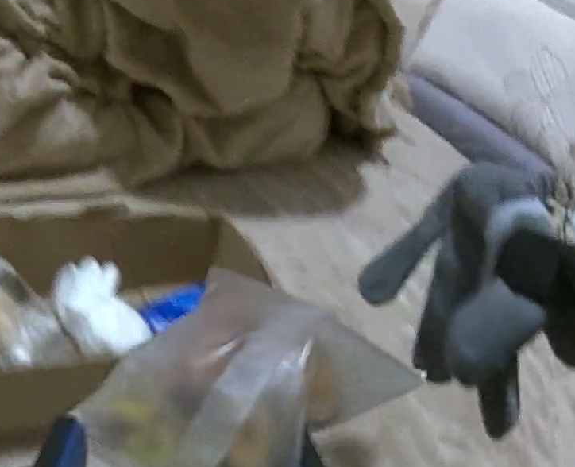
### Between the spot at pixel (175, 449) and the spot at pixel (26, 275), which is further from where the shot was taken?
spot at pixel (26, 275)

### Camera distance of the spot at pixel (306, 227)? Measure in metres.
0.543

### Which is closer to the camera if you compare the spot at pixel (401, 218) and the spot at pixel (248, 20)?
spot at pixel (248, 20)

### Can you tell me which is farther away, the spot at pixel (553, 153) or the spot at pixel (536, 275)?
spot at pixel (553, 153)

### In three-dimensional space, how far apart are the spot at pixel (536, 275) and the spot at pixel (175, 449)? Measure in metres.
0.116

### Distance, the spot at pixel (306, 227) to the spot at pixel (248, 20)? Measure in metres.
0.235

